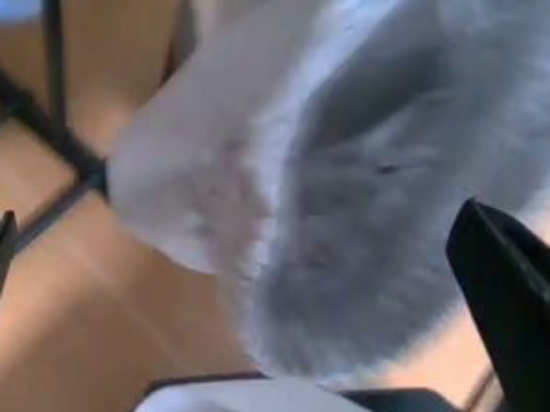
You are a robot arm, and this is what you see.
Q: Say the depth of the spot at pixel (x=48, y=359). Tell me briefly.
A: Approximately 71.9 centimeters.
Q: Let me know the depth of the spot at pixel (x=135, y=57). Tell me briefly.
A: Estimated at 95.1 centimeters.
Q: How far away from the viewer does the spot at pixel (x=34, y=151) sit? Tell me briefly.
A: Around 83.1 centimeters.
